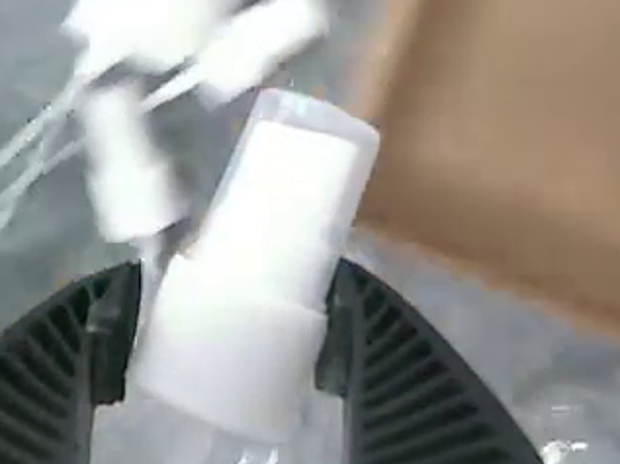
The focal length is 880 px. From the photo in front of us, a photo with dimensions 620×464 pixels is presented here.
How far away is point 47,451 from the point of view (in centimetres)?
9.7

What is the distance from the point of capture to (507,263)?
30.7 cm

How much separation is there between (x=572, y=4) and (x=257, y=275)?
0.221 m

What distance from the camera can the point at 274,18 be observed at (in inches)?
11.44

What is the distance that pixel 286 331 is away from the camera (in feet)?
0.402

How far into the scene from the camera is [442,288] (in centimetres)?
30.1

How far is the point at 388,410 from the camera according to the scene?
0.104 metres

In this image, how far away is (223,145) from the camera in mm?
294

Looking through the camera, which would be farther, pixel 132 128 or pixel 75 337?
pixel 132 128

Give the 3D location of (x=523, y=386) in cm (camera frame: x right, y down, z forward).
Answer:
(6.9, 5.0, 30.1)

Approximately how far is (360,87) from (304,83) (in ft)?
0.063

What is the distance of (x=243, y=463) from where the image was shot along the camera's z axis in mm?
301

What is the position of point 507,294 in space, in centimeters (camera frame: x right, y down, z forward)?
(6.5, 2.0, 30.1)

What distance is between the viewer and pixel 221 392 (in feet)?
0.401

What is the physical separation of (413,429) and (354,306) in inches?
0.93

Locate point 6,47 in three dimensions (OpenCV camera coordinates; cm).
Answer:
(-10.2, -6.2, 28.7)

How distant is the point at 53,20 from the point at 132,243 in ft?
0.261

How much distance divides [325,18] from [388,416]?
211 millimetres

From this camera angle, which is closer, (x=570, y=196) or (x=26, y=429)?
(x=26, y=429)

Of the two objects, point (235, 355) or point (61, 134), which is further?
point (61, 134)

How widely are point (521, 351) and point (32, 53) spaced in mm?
190
